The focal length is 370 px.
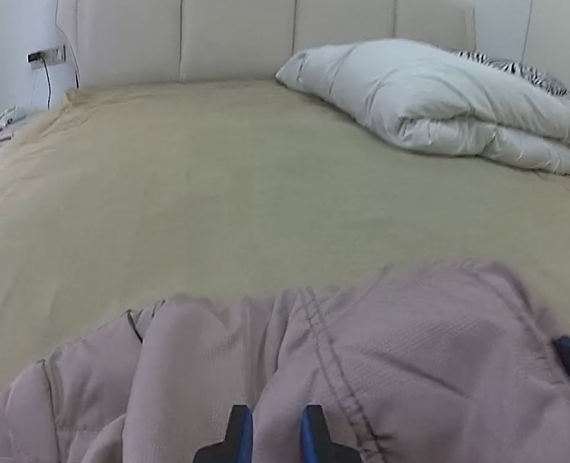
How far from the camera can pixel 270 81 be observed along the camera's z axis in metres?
1.424

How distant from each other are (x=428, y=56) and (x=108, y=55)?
3.847 feet

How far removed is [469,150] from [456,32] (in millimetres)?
1128

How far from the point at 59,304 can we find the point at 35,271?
70mm

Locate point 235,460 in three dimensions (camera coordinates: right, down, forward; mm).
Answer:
(-12, 54, 75)

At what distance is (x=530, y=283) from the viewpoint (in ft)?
1.266

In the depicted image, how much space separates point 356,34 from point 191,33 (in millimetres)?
663

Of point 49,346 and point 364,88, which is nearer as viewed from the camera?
point 49,346

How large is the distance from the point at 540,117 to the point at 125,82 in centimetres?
144.1

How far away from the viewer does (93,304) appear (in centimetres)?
28.1

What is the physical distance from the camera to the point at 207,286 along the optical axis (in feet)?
1.030

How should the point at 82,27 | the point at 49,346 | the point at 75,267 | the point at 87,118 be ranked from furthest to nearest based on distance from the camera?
1. the point at 82,27
2. the point at 87,118
3. the point at 75,267
4. the point at 49,346

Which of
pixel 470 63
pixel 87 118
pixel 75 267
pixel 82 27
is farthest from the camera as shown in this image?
pixel 82 27

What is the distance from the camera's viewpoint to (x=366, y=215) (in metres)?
0.476

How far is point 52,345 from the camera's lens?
23.4 centimetres

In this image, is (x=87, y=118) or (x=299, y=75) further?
(x=299, y=75)

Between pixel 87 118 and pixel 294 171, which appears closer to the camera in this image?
pixel 294 171

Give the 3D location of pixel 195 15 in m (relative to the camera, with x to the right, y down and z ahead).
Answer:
(-0.334, -0.887, 1.267)

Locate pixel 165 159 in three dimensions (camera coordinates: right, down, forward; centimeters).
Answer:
(-19.8, -12.8, 59.7)

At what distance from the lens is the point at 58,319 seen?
10.21 inches

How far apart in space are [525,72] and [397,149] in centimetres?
70.6

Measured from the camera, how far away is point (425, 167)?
0.709 meters

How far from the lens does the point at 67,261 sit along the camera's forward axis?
330 millimetres
